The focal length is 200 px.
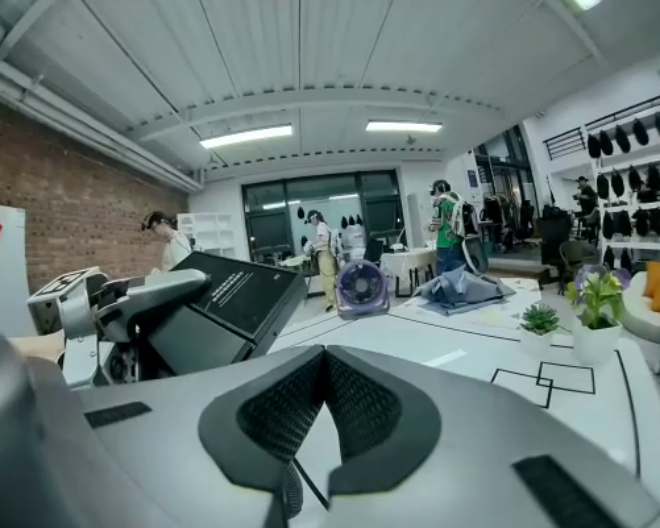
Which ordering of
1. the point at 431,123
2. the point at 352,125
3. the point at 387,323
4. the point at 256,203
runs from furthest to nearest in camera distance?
the point at 256,203 > the point at 352,125 > the point at 431,123 > the point at 387,323

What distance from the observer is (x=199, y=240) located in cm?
304.6

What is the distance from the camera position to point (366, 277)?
61.0 centimetres

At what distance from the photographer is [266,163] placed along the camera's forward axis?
3654mm

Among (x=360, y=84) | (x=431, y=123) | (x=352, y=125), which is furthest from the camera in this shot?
(x=352, y=125)

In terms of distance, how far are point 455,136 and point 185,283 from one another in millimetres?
4811

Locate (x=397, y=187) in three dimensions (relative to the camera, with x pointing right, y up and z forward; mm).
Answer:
(1576, 1765, 4297)

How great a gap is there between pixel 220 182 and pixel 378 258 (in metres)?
3.429

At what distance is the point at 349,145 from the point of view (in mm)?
3579

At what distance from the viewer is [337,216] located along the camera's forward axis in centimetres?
421.7

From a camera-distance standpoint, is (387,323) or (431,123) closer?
(387,323)

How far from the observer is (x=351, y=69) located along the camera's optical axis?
1613 millimetres

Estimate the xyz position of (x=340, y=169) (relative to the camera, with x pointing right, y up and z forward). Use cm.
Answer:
(22.7, 201.3, 393.7)

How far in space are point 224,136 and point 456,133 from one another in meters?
4.107

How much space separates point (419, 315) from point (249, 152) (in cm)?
384.2

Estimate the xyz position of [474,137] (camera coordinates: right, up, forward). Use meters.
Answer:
(3.101, 2.617, 3.181)

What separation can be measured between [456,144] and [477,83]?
2.048 meters

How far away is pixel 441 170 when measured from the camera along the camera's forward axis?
419.3cm

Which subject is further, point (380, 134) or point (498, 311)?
point (380, 134)

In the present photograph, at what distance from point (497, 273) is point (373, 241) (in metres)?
2.336

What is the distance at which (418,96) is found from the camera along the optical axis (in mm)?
2070

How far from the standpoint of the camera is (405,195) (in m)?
4.136
